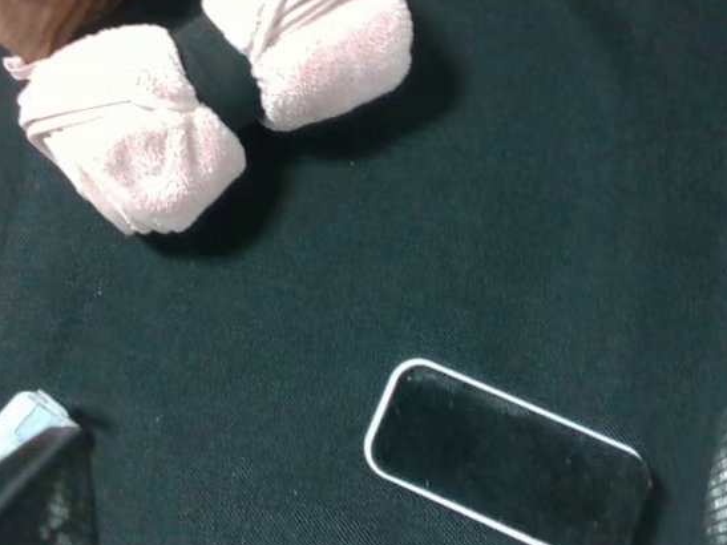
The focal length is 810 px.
Point [328, 533] is at a depth of 15.6 inches.
From the viewpoint of this photo, point [650, 378] is 16.0 inches away.
Point [112, 148] has a depth from the camera of 14.3 inches.
A straight line from point [225, 56] to point [67, 144] would be 3.2 inches long.
In this photo, of point [541, 27] and point [67, 144], the more distant one is point [541, 27].
The estimated depth of point [225, 56] from the camera is 14.9 inches.
The scene depth at point [233, 68] is 14.9 inches.
The distance separating point [328, 533] and point [233, 68] is roughly 8.9 inches.
